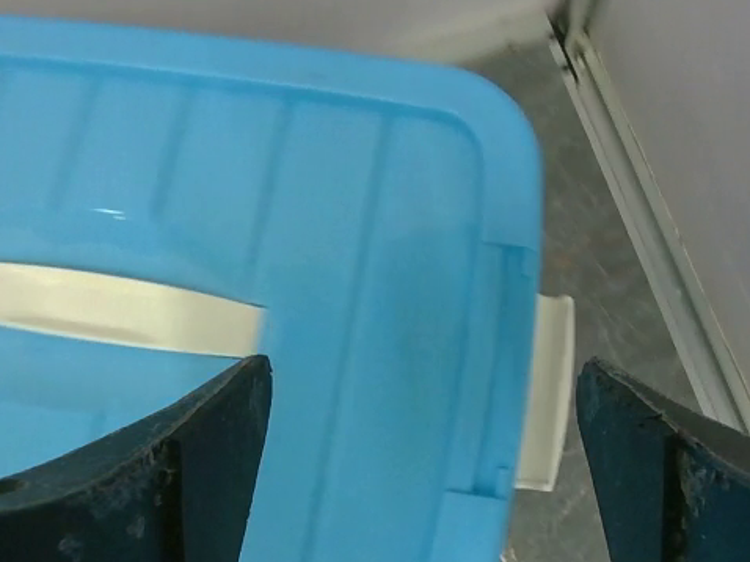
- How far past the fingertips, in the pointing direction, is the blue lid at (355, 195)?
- about 10.1 cm
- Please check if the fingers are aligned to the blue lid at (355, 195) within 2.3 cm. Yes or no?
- no
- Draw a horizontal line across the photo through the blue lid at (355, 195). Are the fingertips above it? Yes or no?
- no
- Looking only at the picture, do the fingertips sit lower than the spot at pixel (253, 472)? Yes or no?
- no
